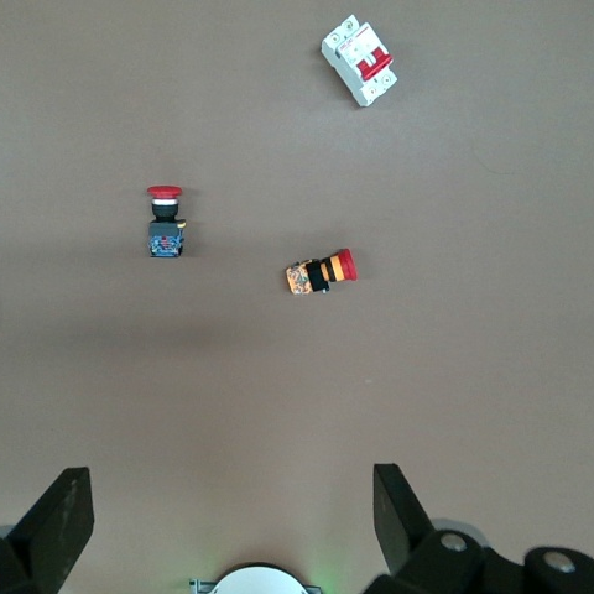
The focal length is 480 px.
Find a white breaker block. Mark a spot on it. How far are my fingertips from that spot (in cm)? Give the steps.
Where the fingertips would meet: at (232, 473), depth ≈ 16.4 cm
White breaker block: at (353, 48), depth ≈ 44.8 cm
Ahead = object depth − fingertip depth = 44.8 − 16.4 = 28.4 cm
Right of the fingertips ≈ 9.5 cm
Down from the fingertips ≈ -29.6 cm
Total distance = √(ahead² + right² + down²) = √(28.4² + 9.5² + (-29.6)²) = 42.1 cm
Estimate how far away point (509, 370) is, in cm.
59.4
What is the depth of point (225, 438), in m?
0.63
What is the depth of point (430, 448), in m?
0.62
